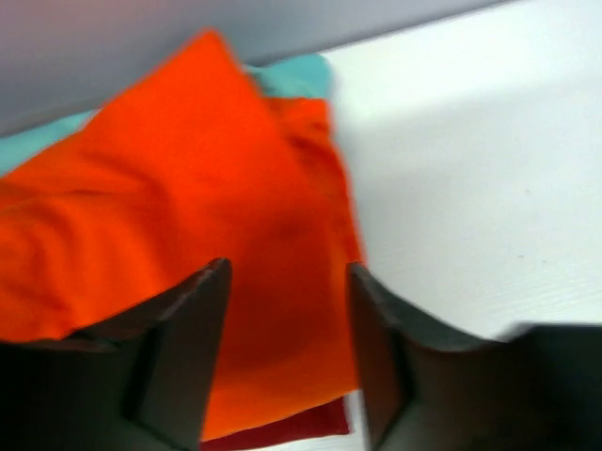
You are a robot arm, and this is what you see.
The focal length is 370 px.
(1) Please identify which of pixel column 476, row 90 and pixel column 253, row 286 is nearest the camera. Format: JSON
Solution: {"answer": "pixel column 253, row 286"}
(2) Give me the direct distance from pixel column 483, row 318 to pixel column 253, row 286. Use m. Format: JSON
Solution: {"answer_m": 0.169}
(3) What is the Euclidean distance between pixel column 476, row 90 and pixel column 185, row 15, in m? Format: JSON
Solution: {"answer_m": 0.190}
(4) Tell me the distance between the camera and pixel column 185, row 15. Use m. Format: JSON
Solution: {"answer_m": 0.201}
(5) Please tell me the depth of pixel column 158, row 355 as seen from the camera. Use m. Format: JSON
Solution: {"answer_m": 0.079}
(6) Q: distance between pixel column 158, row 355 and pixel column 554, row 16, in m? Format: JSON
Solution: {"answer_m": 0.310}
